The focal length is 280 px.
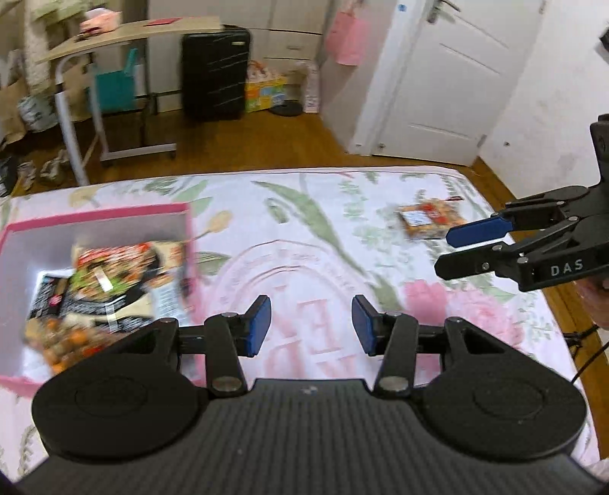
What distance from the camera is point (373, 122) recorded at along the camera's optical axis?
1354mm

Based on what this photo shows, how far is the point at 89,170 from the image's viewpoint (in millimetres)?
1014

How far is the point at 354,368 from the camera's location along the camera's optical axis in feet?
1.064

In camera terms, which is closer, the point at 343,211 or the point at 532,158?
the point at 343,211

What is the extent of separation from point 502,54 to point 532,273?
5.736 feet

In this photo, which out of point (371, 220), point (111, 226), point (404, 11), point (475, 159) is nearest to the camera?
point (111, 226)

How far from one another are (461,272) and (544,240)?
0.211 feet

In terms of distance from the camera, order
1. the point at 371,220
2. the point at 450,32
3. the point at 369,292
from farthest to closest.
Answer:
the point at 450,32 → the point at 371,220 → the point at 369,292

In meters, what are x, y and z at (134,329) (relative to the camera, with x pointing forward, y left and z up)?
(0.228, 0.168, -0.091)

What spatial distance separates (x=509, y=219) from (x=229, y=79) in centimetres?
148.9

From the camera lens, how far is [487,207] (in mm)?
632

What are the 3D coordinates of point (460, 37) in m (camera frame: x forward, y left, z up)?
(1.006, -0.763, 0.992)

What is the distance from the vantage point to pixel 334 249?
0.442m

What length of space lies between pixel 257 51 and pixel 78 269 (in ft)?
5.398

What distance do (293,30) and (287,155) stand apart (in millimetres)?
834

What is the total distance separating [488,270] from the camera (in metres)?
0.159

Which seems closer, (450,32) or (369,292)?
(369,292)

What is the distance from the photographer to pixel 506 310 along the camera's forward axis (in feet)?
1.372

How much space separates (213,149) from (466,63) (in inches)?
55.27

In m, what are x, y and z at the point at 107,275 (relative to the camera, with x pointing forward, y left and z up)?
(0.252, 0.218, -0.043)

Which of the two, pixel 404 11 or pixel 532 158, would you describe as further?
pixel 532 158

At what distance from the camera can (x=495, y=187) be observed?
1.604 m

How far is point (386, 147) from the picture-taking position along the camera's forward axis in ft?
4.919
